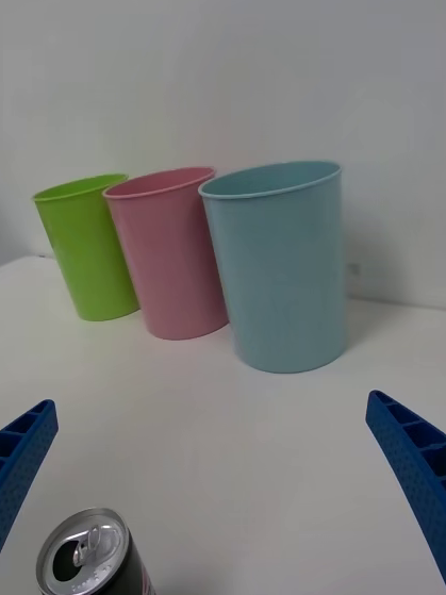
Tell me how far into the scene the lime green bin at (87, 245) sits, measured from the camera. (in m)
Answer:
about 0.664 metres
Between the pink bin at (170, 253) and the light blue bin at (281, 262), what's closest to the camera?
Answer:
the light blue bin
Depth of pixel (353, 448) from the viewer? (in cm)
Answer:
about 39.5 centimetres
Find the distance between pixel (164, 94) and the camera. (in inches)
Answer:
about 26.4 inches
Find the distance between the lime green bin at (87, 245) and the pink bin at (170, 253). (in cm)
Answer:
about 18.1 centimetres
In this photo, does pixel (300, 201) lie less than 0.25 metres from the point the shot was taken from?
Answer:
no
